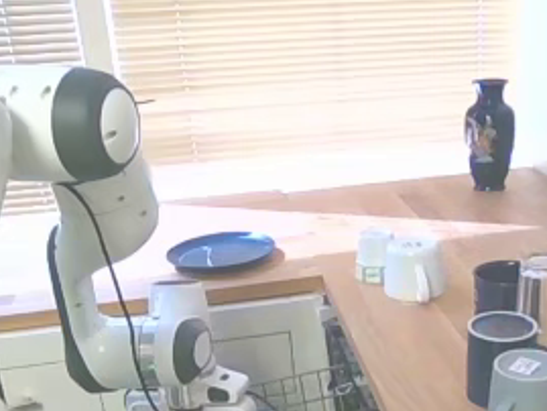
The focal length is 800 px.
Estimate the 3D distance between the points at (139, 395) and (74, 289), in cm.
27.5
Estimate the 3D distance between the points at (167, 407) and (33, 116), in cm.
57.0
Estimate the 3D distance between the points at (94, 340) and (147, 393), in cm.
18.5
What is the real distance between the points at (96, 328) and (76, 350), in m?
0.038
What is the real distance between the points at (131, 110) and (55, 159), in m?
0.080
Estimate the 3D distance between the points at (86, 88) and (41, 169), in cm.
8.9
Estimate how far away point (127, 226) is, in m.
0.879
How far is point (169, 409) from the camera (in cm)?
117.2
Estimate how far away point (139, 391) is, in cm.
119.1
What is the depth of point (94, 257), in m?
0.909
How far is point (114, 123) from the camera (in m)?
0.707
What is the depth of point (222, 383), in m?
1.135
